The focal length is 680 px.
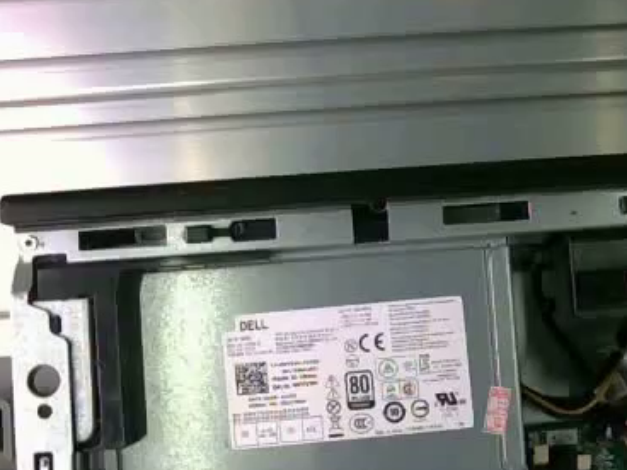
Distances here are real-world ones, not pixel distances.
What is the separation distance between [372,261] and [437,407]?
51mm

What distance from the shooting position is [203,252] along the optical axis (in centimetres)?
21.1

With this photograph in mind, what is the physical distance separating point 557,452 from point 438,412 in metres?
0.161

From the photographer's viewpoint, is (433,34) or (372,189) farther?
(433,34)

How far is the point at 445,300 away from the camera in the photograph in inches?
8.36

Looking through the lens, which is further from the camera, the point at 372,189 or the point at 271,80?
the point at 271,80

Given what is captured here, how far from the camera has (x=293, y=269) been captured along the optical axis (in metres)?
0.216

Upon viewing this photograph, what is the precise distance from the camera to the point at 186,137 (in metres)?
0.391

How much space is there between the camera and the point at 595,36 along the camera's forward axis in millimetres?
381

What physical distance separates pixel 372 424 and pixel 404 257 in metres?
0.054

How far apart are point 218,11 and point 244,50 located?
0.089ft

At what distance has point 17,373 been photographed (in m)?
0.205

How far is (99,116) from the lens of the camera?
39.6 centimetres

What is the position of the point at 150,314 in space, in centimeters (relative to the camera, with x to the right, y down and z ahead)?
(-5.1, 2.5, 21.8)

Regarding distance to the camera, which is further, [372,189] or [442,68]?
[442,68]

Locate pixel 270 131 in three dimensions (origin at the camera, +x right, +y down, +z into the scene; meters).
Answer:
(-0.024, -0.057, 0.388)

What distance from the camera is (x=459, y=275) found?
21.3 centimetres

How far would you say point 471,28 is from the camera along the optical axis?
387 millimetres

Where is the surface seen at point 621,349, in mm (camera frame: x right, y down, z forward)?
(142, 53, 296)

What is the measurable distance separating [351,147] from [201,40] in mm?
105

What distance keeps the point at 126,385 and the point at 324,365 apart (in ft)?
0.201
